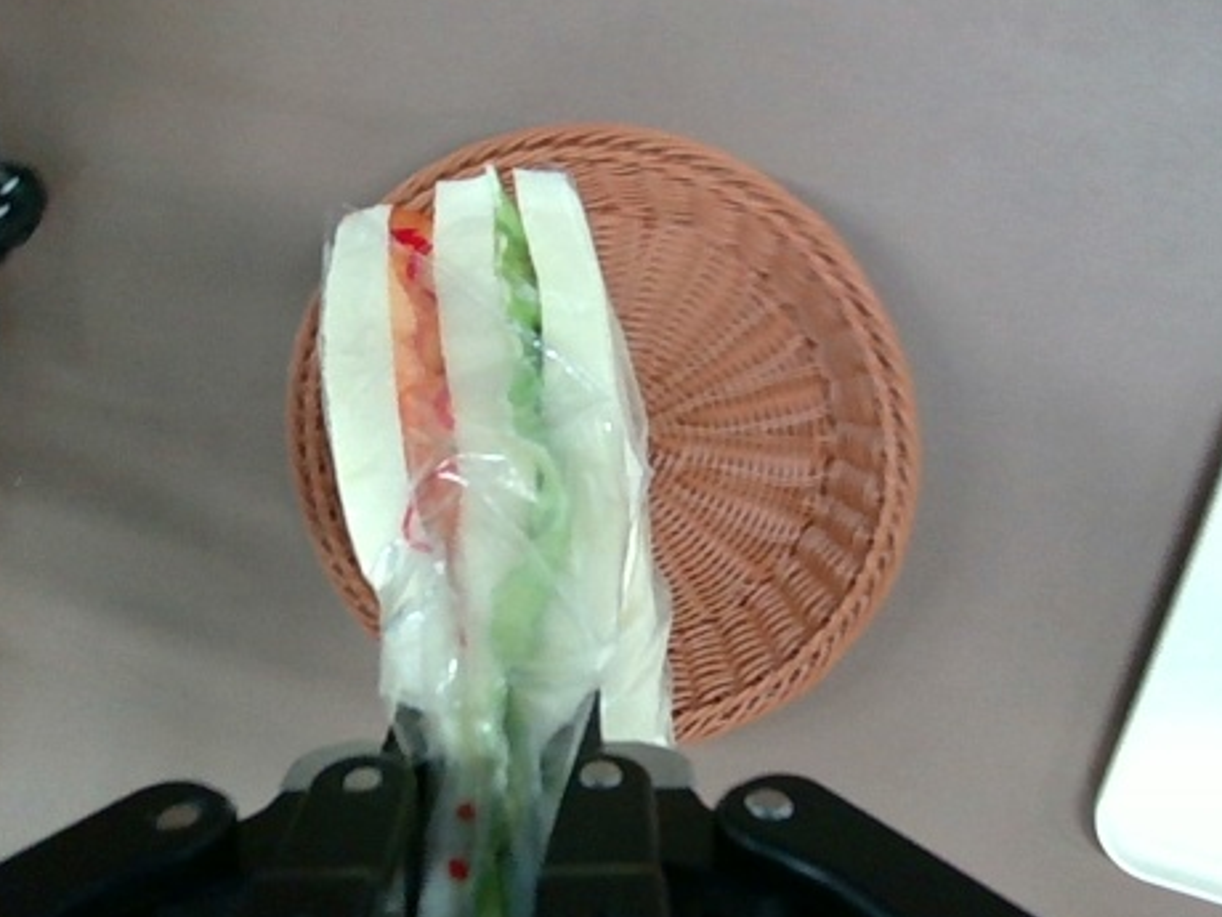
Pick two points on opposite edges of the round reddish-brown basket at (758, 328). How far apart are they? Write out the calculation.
Physical span ≈ 26.4 cm
Opposite edges: (563, 125), (848, 645)
Span in pixels = √((848 − 563)² + (645 − 125)²) = 593 px
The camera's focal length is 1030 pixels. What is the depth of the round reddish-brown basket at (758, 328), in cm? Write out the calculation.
Depth = focal length × physical span ÷ span in pixels = 1030 × 26.4 ÷ 593 = 45.9 cm
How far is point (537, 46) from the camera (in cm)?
49.1
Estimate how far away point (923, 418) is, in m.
0.493
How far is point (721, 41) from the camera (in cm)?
47.6
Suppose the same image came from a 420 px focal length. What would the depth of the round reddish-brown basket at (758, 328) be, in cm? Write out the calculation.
Depth = focal length × physical span ÷ span in pixels = 420 × 26.4 ÷ 593 = 18.7 cm
